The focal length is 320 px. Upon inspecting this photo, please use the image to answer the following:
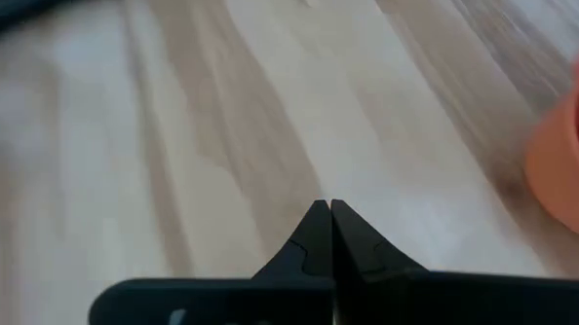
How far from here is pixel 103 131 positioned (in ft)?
0.734

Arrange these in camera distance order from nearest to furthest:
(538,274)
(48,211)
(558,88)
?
1. (538,274)
2. (558,88)
3. (48,211)

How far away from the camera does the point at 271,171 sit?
0.636 ft

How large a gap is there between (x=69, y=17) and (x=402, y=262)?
0.326m

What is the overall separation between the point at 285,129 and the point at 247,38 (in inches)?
3.16

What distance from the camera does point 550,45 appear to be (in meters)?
0.190

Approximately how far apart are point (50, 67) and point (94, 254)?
16.2 centimetres

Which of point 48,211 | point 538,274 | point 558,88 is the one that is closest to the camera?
point 538,274

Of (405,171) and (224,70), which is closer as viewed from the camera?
(405,171)

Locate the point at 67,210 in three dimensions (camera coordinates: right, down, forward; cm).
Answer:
(-14.8, 3.2, 20.9)

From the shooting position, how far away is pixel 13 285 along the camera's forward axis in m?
0.198

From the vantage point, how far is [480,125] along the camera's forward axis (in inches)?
7.16

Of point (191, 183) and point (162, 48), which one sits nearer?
point (191, 183)

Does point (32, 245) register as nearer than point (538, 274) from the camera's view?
No

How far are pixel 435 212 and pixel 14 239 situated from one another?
0.876ft

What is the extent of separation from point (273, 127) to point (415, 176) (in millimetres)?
91

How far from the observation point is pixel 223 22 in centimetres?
23.7

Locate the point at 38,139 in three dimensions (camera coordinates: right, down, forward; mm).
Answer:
(-186, -17, 231)

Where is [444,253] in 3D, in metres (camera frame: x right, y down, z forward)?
(0.081, 0.048, 0.164)

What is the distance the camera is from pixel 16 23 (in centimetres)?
27.4

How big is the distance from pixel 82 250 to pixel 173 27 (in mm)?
172

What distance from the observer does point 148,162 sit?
0.689 ft

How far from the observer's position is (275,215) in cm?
18.5
